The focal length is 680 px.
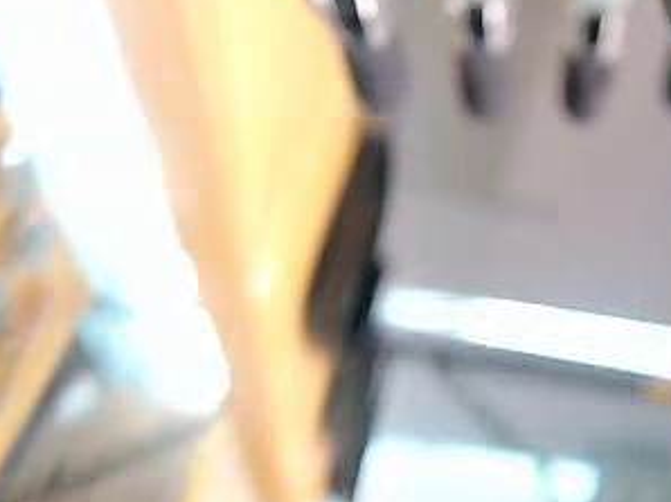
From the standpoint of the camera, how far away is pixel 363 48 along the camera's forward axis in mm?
158

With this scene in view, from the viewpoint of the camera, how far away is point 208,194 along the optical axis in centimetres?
44.4

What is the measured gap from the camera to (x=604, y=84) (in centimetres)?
15.9

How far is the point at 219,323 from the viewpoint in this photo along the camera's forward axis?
1.858 feet

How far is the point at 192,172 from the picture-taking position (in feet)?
1.409
